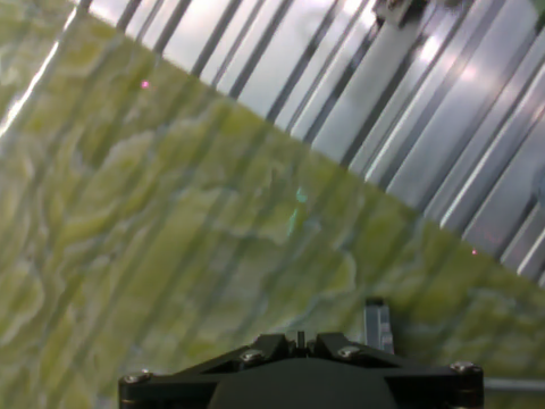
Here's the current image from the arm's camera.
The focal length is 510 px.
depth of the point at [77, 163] ~496 millimeters
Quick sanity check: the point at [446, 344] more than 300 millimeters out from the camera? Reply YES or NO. YES
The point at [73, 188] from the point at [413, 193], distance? ~317 millimeters
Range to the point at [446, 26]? ~439 millimeters
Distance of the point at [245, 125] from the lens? ~470 millimeters
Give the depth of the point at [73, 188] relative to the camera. ~499 millimeters
